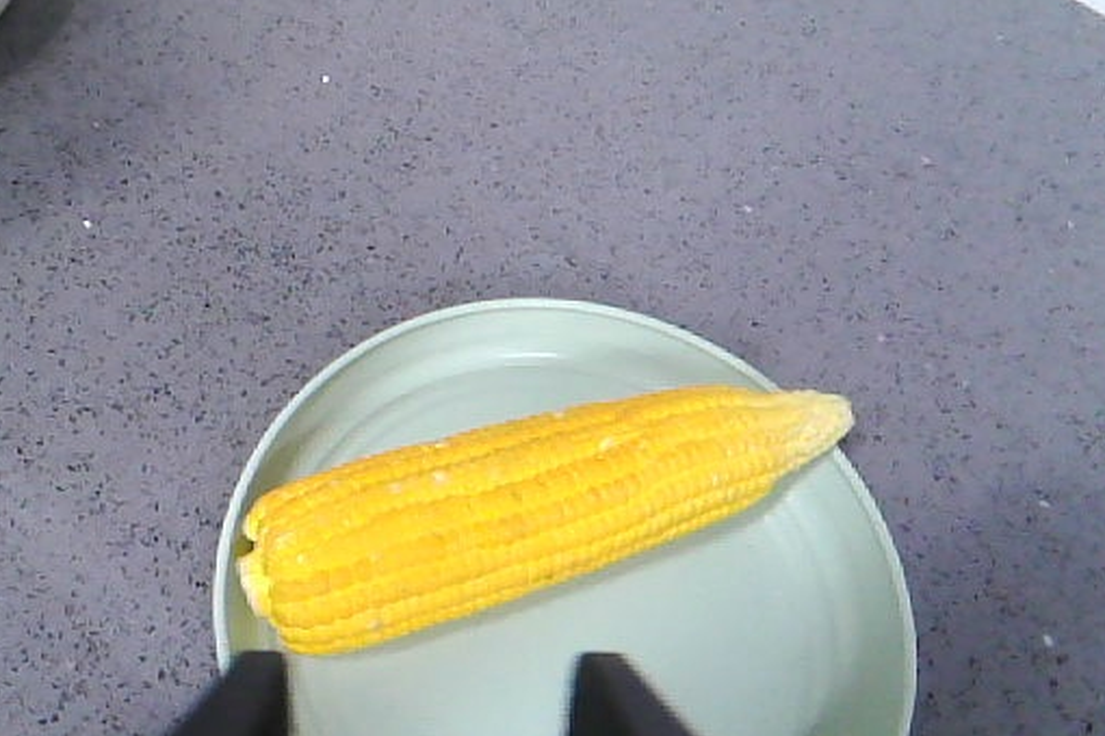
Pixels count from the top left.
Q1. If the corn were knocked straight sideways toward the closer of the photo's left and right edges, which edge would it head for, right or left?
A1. left

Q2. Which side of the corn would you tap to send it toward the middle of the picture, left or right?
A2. left

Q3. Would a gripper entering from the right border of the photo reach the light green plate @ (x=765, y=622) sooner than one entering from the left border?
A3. yes

